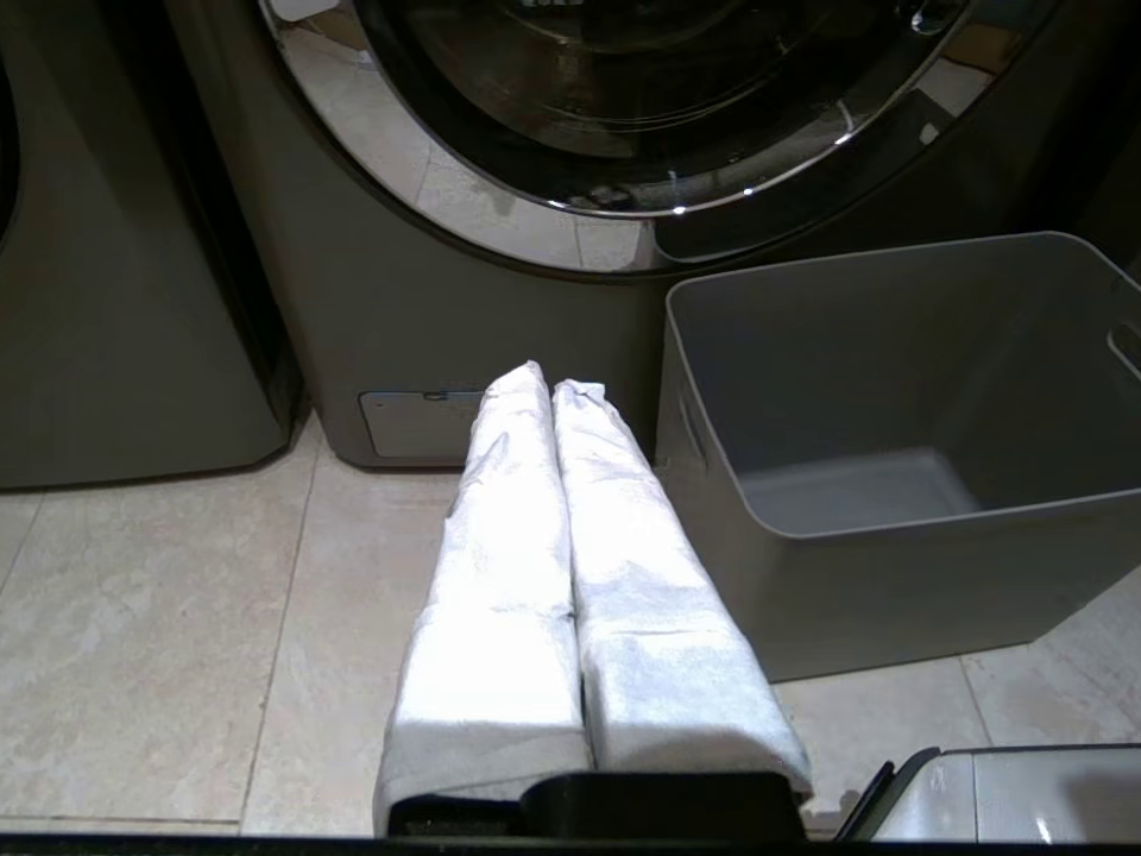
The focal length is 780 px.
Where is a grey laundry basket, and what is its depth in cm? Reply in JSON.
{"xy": [950, 414], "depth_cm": 83.1}
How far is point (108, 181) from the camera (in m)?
0.64
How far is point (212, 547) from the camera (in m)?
0.90
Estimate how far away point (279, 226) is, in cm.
65.3
